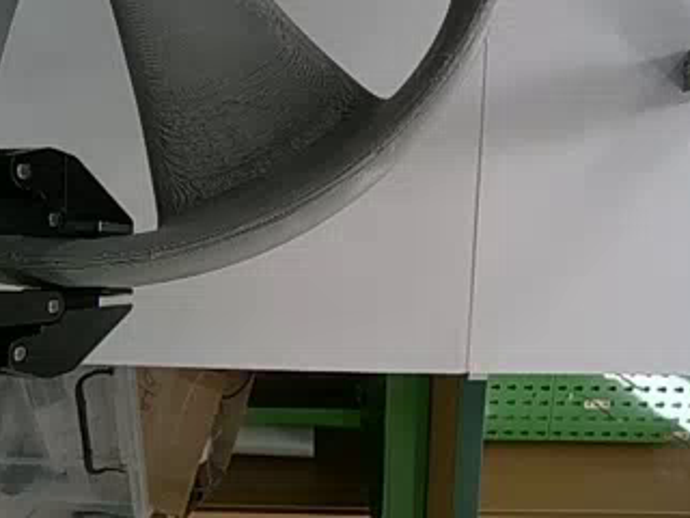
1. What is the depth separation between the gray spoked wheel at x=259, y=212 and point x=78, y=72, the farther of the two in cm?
30.4cm
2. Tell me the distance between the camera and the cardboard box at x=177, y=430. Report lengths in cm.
80.6cm
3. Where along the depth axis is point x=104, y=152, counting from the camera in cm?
44.3cm
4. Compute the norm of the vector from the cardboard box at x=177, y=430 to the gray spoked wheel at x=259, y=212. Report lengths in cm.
79.8cm
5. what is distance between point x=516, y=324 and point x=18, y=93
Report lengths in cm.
54.3cm
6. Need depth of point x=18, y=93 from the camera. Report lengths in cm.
43.4cm
